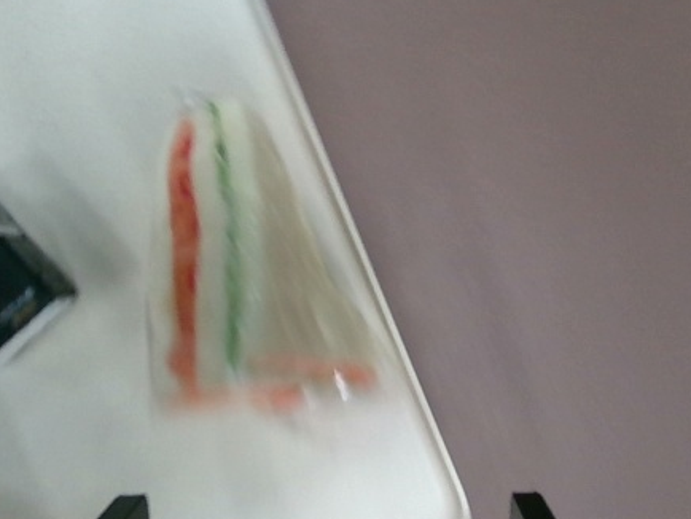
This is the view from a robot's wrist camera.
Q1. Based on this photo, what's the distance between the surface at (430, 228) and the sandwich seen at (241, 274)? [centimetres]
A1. 10.3

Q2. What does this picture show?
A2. It shows a blurry view of a wrapped, wedge-shaped sandwich with orange-red and green layers lying on a white surface.

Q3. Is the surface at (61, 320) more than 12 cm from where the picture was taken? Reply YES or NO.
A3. YES

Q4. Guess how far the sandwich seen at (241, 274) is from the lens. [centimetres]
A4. 24.3

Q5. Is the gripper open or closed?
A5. The gripper is open.

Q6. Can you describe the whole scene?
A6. A sandwich in clear wrapping lies on a white surface with a raised edge, and part of a black box-like object shows at the left. To the right is a plain mauve-grey surface. Two dark gripper tips are visible along the bottom of the slightly blurry image.

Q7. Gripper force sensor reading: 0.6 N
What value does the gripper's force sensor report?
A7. 0.6 N

